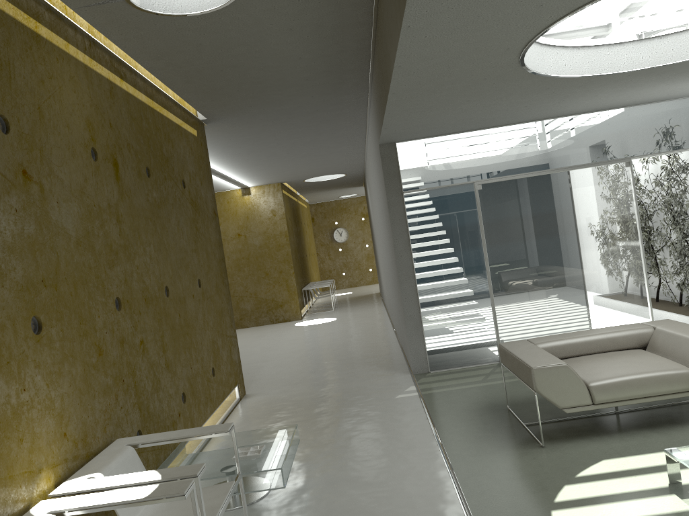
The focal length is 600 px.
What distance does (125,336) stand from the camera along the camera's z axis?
157 inches

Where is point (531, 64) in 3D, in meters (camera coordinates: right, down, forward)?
(1.40, -1.45, 4.46)

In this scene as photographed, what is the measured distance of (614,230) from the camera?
6802mm

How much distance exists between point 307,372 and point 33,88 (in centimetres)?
545

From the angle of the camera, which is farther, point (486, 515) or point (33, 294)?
point (486, 515)

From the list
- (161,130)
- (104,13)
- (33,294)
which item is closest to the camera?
(33,294)

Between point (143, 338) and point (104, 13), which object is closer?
point (104, 13)

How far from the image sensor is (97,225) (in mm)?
3810

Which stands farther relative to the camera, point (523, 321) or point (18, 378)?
point (523, 321)

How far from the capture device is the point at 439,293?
6.91 meters

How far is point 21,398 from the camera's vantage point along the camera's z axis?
2736mm

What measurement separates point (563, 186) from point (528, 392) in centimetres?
253

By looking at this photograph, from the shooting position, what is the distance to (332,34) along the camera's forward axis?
189 inches

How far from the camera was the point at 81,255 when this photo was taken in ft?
11.6

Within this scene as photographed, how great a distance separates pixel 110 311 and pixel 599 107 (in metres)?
5.54

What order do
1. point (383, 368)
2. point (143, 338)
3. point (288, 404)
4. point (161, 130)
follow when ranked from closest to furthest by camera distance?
point (143, 338), point (161, 130), point (288, 404), point (383, 368)

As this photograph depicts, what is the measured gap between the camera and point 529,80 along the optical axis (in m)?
4.81

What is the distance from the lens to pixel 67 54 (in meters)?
3.75

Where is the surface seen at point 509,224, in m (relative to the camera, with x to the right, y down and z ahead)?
(1.88, -0.38, 6.83)

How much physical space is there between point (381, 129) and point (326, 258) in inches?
637

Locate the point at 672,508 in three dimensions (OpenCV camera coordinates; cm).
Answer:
(171, 131, 311)

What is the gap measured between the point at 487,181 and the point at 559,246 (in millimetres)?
1113

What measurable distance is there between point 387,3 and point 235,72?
2.16m
